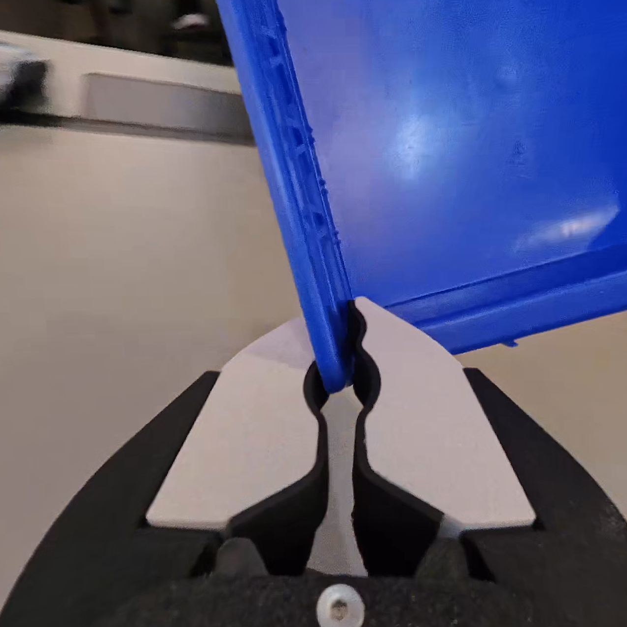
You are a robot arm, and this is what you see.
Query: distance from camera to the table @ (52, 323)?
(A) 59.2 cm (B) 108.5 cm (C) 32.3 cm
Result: (C) 32.3 cm
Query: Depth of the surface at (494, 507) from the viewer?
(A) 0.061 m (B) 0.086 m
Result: (A) 0.061 m
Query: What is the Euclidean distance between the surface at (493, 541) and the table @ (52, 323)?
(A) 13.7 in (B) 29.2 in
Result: (A) 13.7 in
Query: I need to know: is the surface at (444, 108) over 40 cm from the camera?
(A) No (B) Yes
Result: (A) No
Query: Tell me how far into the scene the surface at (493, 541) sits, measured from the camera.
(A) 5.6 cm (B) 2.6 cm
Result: (A) 5.6 cm
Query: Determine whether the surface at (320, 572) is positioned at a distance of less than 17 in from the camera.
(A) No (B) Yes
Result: (B) Yes
